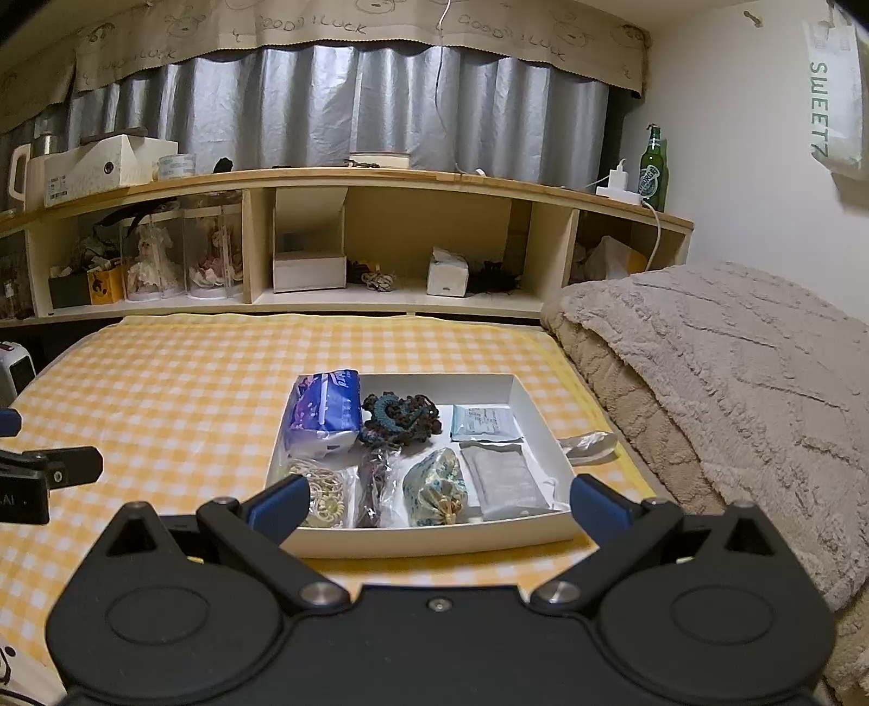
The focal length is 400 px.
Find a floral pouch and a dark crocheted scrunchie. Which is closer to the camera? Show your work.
Floral pouch: at (437, 486), depth: about 37.0 cm
Dark crocheted scrunchie: at (399, 415), depth: about 49.6 cm
Compare the depths: 37.0 < 49.6
Closer: floral pouch
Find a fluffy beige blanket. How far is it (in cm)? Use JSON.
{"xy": [722, 380], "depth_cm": 43.4}
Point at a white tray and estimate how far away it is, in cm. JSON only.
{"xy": [535, 415], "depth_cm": 52.4}
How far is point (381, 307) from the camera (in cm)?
86.6
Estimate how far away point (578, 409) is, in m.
0.628
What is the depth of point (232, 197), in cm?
74.0
